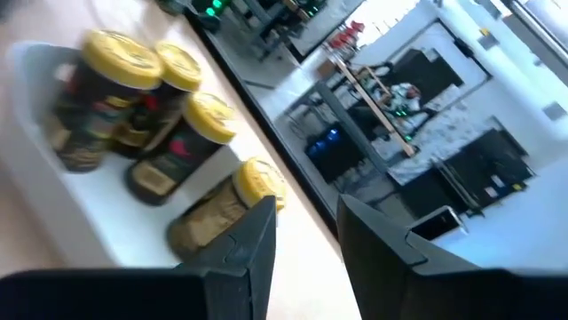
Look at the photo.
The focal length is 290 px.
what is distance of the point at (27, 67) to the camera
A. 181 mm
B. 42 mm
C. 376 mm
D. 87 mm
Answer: A.
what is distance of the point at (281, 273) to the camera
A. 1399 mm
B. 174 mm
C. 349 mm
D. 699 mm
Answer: C.
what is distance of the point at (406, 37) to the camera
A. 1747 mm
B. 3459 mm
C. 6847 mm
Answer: B.
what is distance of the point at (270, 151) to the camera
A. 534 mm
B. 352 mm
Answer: A.
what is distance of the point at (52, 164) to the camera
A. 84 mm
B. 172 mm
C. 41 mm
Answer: B.
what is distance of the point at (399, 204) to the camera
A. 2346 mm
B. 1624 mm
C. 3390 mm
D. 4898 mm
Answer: C.
